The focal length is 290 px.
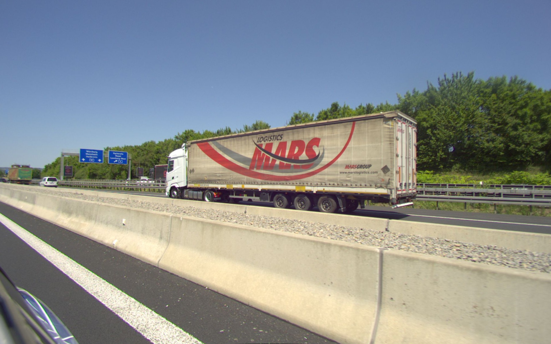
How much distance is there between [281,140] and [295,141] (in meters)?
0.84

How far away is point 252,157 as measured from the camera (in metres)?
15.3

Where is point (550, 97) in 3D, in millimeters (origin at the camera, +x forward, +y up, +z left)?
(31175, 7758, -30401)

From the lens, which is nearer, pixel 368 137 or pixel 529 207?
pixel 368 137

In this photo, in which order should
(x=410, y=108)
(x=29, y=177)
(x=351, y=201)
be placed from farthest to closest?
(x=29, y=177), (x=410, y=108), (x=351, y=201)

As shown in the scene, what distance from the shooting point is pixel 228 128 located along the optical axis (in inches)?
2764

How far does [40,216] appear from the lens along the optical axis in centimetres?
1010

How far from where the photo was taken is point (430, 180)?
9.63 metres

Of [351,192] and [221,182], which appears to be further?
[221,182]

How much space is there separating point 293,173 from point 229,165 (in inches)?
179

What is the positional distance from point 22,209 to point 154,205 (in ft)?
24.1

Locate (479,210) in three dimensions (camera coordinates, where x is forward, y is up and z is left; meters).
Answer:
(16.20, -2.16, -11.81)

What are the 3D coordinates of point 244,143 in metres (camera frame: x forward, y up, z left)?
(15.59, 1.46, 1.44)

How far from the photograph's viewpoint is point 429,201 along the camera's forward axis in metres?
10.1

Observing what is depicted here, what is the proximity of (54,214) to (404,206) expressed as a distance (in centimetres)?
1288

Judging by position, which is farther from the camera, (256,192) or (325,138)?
(256,192)

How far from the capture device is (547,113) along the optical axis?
3149cm

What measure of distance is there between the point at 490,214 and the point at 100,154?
8540cm

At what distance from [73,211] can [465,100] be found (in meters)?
38.8

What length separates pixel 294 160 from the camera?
13.4 metres

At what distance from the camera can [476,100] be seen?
106 ft

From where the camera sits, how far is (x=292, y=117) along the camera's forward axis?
55.0 meters

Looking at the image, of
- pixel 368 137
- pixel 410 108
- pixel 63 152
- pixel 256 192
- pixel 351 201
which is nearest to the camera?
pixel 368 137
